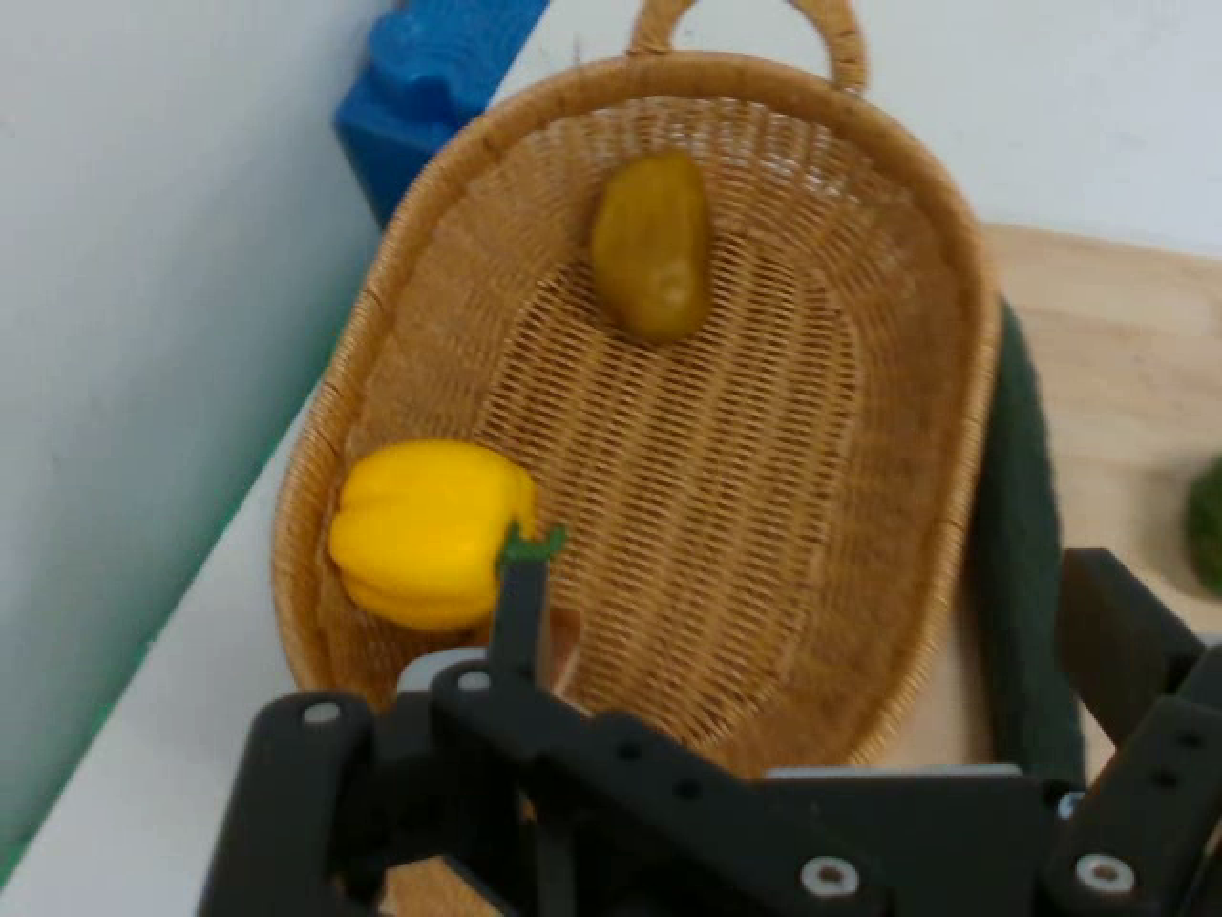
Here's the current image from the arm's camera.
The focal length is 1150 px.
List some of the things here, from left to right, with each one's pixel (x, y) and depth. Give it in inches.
1. yellow bell pepper: [421, 532], 17.7 in
2. blue plastic container: [434, 65], 29.0 in
3. brown potato: [650, 234], 20.5 in
4. wicker basket: [766, 512], 20.4 in

